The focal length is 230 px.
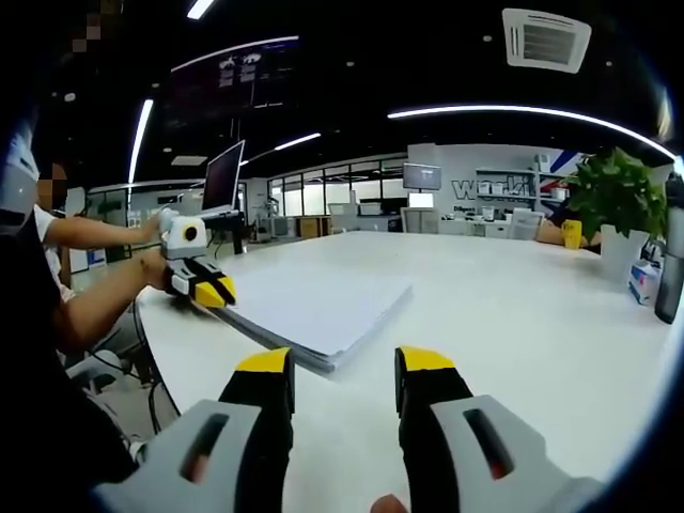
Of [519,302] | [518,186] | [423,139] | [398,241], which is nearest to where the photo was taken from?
[519,302]

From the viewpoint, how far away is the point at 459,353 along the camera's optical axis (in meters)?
0.178

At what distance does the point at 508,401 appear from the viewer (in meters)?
0.103

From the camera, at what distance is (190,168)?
15.839ft

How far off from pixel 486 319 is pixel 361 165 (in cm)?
561.2

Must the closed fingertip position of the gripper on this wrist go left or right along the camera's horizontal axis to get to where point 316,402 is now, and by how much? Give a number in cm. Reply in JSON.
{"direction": "left", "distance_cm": 3.0}

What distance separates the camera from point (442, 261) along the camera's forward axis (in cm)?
55.0

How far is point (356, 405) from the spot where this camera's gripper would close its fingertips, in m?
0.052

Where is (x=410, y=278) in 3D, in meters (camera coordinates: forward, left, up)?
(0.421, -0.131, -0.049)

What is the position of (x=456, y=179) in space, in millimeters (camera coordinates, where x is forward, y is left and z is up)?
(4534, -2633, 1720)

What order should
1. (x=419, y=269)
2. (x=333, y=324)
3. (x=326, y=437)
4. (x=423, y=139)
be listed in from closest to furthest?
1. (x=326, y=437)
2. (x=333, y=324)
3. (x=419, y=269)
4. (x=423, y=139)

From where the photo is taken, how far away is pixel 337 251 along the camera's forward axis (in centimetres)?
73.8

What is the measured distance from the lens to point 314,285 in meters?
0.354

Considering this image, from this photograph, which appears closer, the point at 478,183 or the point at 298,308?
the point at 298,308

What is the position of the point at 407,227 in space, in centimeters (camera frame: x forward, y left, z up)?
(301.2, -89.4, 36.3)

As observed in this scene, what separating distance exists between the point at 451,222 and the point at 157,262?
2858 mm

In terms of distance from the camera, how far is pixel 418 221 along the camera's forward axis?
2926 mm

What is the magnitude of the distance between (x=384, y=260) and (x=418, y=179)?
2.775 meters

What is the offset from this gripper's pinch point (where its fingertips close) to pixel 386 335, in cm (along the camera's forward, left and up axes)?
(10.1, -3.5, -3.3)

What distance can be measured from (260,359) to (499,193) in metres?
5.248

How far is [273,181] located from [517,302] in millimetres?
5940

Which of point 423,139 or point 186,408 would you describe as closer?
point 186,408

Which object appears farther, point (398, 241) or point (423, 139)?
point (423, 139)

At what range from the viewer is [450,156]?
4491 millimetres

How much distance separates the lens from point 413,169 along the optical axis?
9.638 ft

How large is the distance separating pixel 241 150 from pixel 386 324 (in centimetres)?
68.2

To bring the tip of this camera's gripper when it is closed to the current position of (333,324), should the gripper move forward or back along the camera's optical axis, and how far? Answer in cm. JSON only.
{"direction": "forward", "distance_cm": 9.5}
